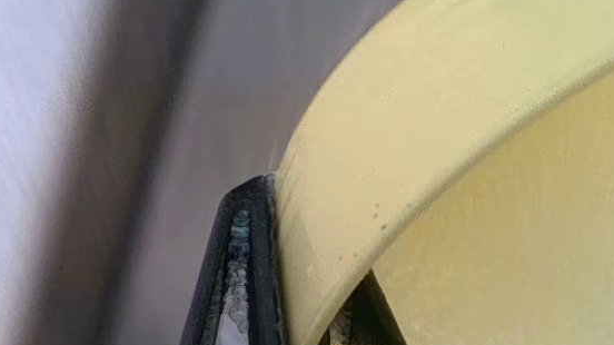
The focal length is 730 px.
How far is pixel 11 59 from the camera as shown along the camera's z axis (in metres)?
0.23

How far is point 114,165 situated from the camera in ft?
0.86

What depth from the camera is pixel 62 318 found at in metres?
0.24

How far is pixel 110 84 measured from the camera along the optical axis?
0.25 m

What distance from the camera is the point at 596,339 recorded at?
0.17 metres

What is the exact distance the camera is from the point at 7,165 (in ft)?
0.75

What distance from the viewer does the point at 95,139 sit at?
0.799 feet

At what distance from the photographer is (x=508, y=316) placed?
16.5 cm

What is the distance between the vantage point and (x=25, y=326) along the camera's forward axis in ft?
0.76
